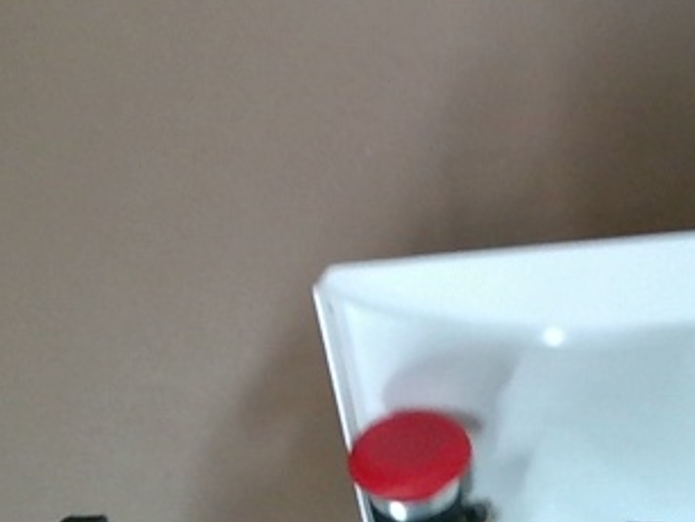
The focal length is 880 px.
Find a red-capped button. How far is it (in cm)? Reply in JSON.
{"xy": [409, 455], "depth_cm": 26.5}
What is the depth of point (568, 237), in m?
0.415
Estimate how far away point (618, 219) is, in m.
0.408
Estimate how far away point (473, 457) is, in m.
0.280
